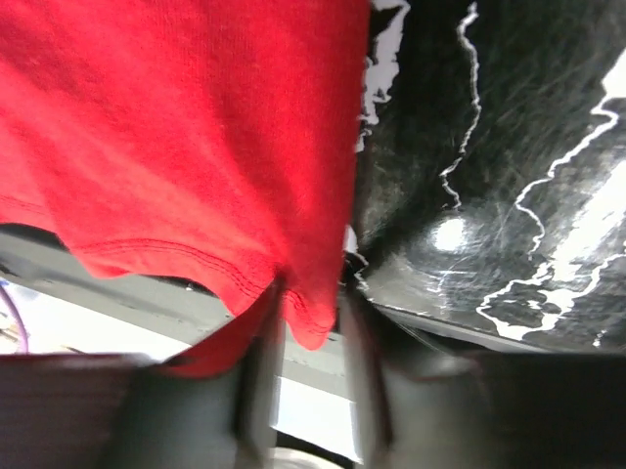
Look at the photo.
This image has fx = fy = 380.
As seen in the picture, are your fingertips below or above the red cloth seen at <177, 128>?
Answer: Below
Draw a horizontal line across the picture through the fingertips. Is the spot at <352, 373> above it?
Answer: No
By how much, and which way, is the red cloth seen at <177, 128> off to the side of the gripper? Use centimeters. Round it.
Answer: Left by 3cm
